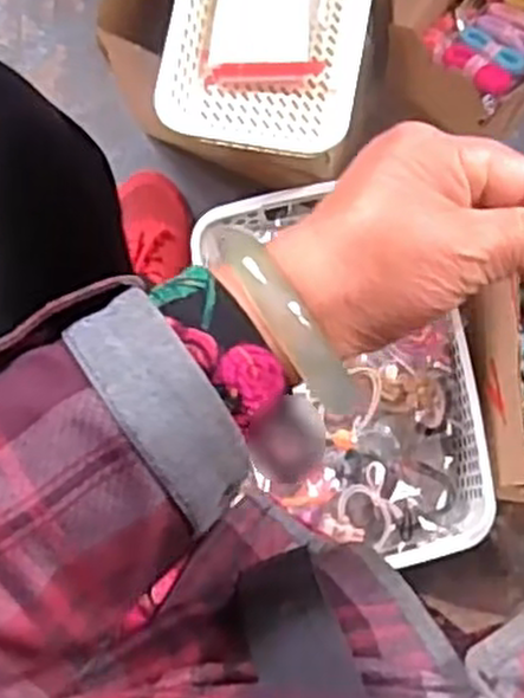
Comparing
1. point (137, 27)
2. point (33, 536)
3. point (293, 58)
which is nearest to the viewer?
point (33, 536)

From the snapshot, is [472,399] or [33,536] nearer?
[33,536]

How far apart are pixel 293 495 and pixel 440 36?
1.324 ft

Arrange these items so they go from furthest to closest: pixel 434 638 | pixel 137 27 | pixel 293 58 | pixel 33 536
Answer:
1. pixel 137 27
2. pixel 293 58
3. pixel 434 638
4. pixel 33 536

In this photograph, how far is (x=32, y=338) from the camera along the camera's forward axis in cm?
31.0

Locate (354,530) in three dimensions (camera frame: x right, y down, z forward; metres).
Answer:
(0.071, 0.138, 0.692)

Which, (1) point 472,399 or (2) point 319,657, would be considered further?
(1) point 472,399

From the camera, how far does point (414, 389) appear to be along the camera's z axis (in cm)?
68.9

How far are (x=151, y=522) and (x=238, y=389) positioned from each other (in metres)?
0.051

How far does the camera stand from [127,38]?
2.212 feet

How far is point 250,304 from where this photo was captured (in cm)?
28.6

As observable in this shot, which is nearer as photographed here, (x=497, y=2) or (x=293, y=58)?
(x=293, y=58)

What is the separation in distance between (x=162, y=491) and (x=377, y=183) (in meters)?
0.120

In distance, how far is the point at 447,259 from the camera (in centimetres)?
28.3

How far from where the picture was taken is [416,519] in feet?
2.250

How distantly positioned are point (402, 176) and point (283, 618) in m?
0.155

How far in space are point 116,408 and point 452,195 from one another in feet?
0.416

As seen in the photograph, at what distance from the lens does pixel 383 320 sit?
0.288m

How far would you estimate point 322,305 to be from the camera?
0.284 meters

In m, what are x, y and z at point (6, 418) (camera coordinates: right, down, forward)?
(-0.078, 0.021, 0.281)

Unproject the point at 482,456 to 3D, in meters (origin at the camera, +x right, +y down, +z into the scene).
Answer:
(0.165, 0.080, 0.669)

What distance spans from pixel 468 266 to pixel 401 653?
14.9 cm

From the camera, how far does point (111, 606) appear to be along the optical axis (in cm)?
30.4
